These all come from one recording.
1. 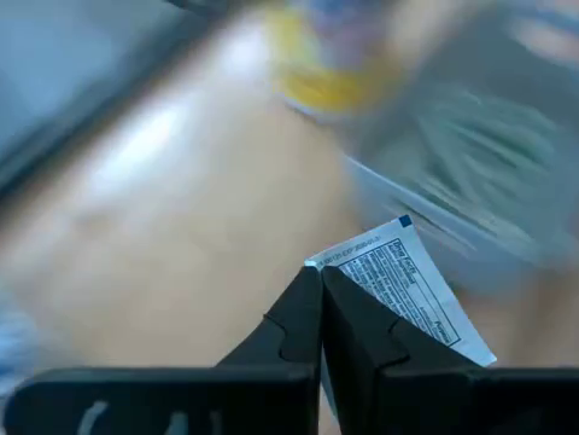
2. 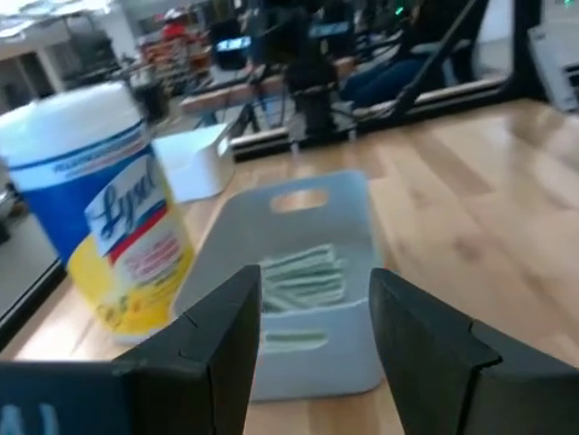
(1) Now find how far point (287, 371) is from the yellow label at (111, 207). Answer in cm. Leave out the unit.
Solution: 17.8
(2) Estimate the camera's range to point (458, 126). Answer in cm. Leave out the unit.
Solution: 62.7
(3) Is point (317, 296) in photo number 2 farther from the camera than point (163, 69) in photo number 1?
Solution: No.
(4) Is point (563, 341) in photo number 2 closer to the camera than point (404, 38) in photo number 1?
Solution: Yes.
